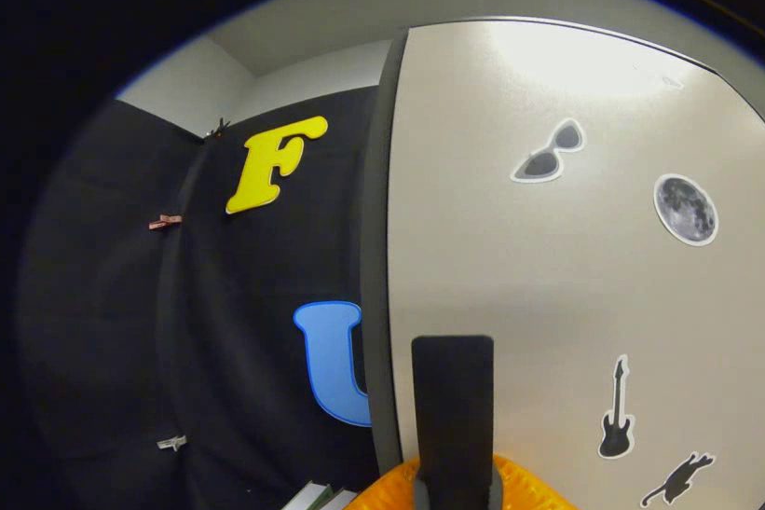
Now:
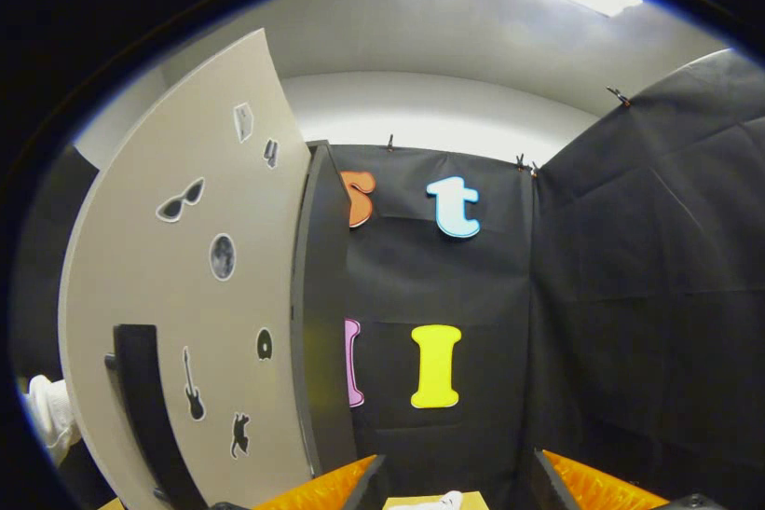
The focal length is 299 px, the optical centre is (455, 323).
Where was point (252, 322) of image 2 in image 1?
moved
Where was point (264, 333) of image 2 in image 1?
moved
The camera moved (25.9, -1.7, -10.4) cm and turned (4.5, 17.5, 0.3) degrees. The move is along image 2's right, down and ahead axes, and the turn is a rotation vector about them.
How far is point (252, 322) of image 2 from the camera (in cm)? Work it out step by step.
Same point in image 1: it moved, so can't triangulate
Depth: about 13.8 cm
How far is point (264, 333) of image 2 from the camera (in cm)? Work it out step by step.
Same point in image 1: it moved, so can't triangulate
Depth: about 15.0 cm
